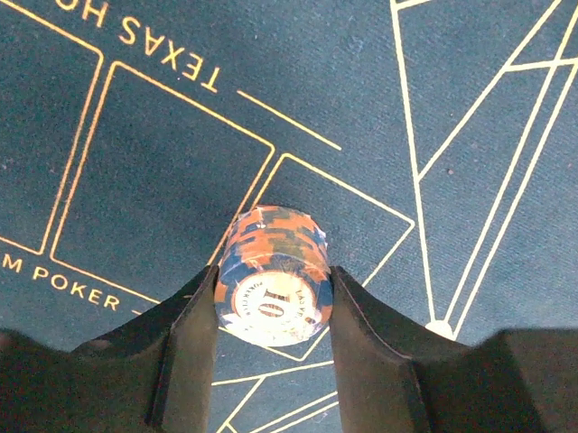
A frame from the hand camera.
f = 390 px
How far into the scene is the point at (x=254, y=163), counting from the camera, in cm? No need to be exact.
The camera is 14 cm from the point at (x=254, y=163).
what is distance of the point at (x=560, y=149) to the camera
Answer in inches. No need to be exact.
I'd say 5 in.
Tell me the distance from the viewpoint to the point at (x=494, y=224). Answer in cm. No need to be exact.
Close to 15 cm.
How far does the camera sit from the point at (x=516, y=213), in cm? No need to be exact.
Estimated at 15 cm.
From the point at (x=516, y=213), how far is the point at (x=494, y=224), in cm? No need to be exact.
Just about 1 cm.
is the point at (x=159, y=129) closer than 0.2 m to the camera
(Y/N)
Y.
